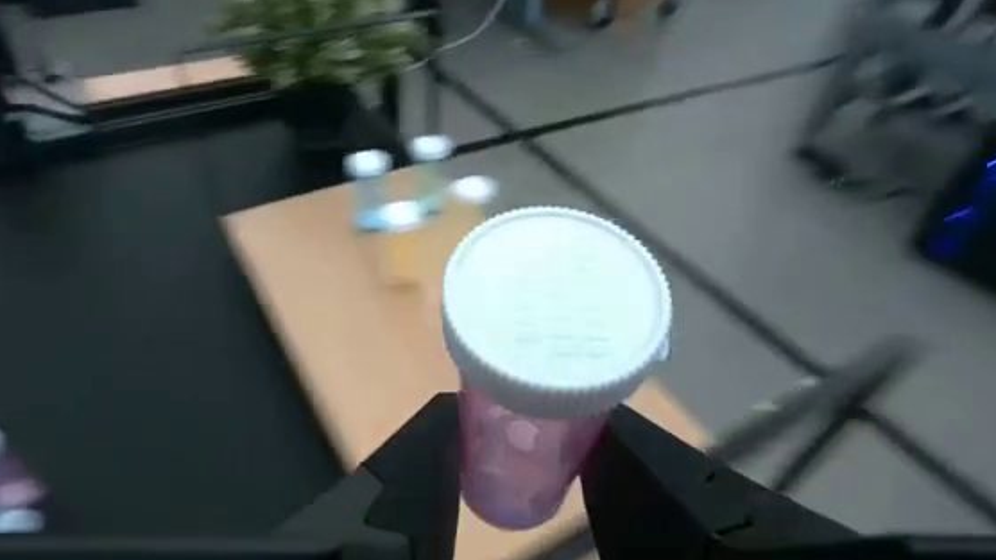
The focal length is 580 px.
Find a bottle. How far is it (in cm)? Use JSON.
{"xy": [430, 149], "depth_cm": 47.8}
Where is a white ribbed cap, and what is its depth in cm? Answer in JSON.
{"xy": [558, 296], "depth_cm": 6.7}
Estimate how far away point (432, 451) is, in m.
0.078
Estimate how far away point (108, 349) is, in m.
0.427
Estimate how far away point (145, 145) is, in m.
0.626
